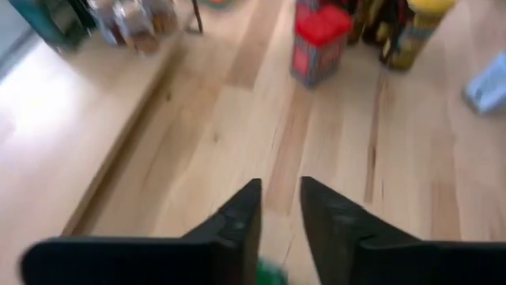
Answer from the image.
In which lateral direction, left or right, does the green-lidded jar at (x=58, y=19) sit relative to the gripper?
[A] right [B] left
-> B
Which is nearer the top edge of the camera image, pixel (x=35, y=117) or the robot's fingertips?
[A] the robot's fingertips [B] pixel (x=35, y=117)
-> B
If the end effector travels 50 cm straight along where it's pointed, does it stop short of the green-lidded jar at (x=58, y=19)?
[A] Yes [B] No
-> B
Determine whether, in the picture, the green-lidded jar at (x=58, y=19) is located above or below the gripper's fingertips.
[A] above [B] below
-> A
